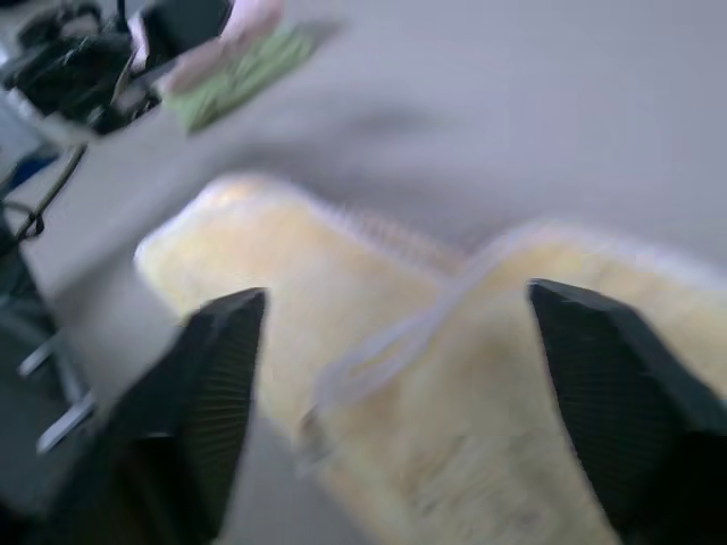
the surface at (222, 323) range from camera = 7.8 cm.
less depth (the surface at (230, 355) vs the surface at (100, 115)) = The surface at (230, 355).
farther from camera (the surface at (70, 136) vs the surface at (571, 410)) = The surface at (70, 136).
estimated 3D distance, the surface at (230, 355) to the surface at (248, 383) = 1.2 cm.
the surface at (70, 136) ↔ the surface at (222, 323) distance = 23.6 cm.
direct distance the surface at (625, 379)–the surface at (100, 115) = 27.2 cm.
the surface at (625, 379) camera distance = 6.9 cm.
